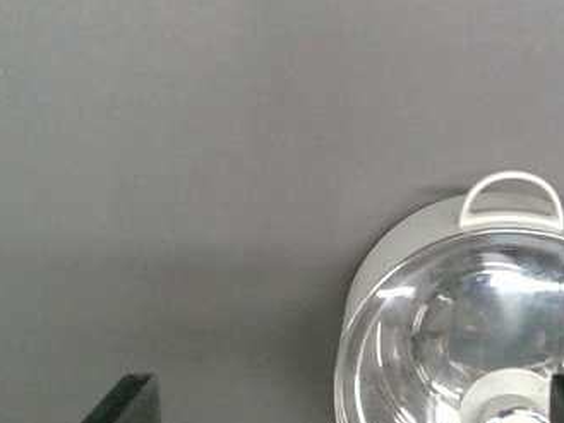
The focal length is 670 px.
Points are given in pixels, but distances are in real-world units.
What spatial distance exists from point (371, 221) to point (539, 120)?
0.168 meters

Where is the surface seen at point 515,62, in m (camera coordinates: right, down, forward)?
(0.194, -0.124, 0.525)

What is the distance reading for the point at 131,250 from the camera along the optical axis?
2.037 ft

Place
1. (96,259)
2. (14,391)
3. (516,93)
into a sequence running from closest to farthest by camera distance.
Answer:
(516,93), (96,259), (14,391)

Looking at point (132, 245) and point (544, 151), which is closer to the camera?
point (544, 151)

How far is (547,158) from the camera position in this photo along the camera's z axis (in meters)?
0.537

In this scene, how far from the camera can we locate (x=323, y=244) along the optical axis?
1.930 feet

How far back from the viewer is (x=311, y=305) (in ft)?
1.975

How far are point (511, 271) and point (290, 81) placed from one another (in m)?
0.243

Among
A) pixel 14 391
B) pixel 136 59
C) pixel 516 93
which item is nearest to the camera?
pixel 516 93

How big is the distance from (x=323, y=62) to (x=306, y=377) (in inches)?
11.15

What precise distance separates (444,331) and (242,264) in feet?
0.611

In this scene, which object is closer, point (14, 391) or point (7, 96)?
point (7, 96)

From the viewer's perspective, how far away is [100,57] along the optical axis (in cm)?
58.9

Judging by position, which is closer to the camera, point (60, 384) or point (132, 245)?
point (132, 245)

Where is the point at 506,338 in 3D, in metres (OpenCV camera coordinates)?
(0.191, 0.108, 0.550)

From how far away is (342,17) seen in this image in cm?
54.4

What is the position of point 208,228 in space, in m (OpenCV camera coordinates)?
(-0.062, 0.014, 0.603)

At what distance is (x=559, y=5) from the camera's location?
0.509 metres

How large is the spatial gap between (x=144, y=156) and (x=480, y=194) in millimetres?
291

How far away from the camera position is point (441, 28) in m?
0.531

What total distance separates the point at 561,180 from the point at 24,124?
46.8cm

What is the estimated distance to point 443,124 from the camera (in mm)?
547
